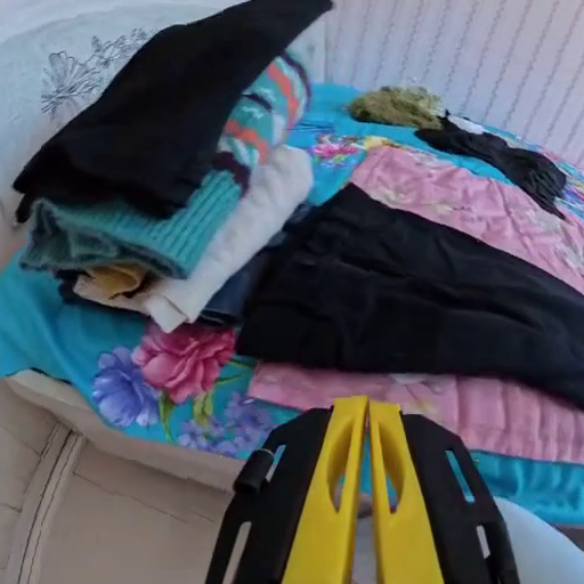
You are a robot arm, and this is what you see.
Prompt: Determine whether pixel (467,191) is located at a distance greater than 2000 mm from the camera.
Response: No.

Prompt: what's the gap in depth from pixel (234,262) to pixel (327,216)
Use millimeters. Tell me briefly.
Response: by 176 mm

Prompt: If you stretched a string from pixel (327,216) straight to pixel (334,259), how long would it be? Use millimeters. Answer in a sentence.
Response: That's roughly 155 mm.

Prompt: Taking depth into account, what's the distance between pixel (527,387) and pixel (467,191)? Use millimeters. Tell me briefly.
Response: Roughly 745 mm.

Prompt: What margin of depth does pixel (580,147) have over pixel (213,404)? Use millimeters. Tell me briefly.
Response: Around 1419 mm deeper.

